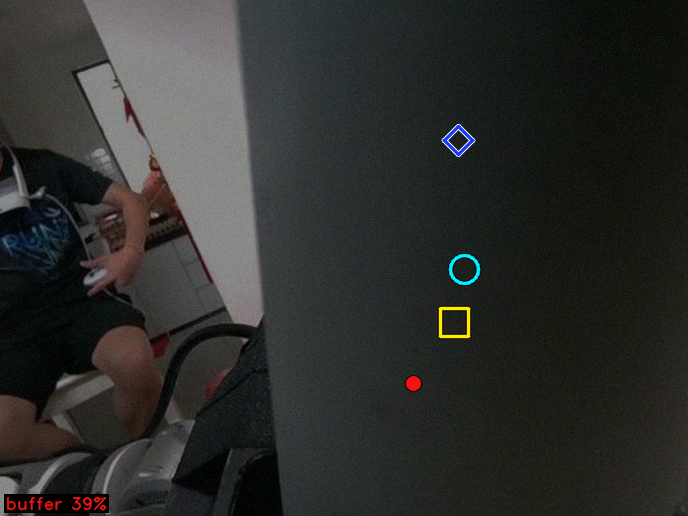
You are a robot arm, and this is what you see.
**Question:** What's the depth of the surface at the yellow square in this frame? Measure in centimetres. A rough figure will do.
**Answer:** 5 cm

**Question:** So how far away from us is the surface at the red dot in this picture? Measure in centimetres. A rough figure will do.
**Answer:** 5 cm

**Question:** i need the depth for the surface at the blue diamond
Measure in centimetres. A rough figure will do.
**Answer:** 4 cm

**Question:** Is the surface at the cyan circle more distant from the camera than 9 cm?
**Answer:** nope

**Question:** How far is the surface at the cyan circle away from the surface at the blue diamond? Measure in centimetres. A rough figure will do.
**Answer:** 1 cm

